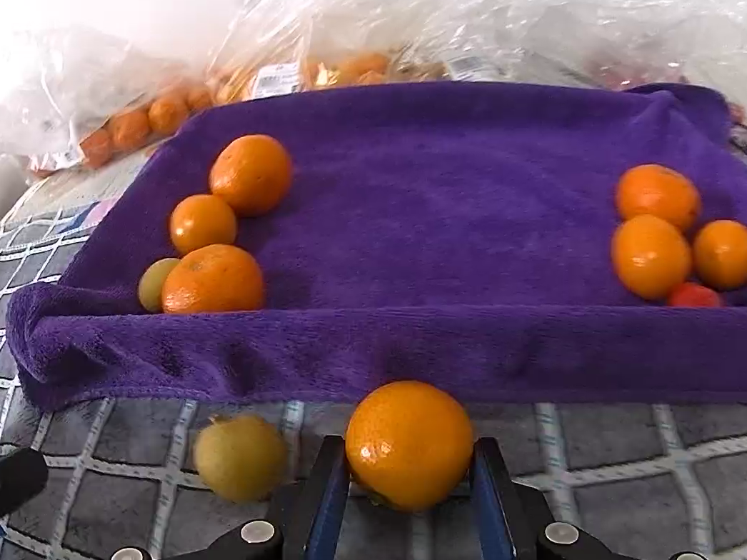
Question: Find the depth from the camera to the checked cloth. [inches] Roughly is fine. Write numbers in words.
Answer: Five inches

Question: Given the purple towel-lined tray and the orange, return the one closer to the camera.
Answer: The orange

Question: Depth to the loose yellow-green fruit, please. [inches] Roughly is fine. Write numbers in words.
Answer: Four inches

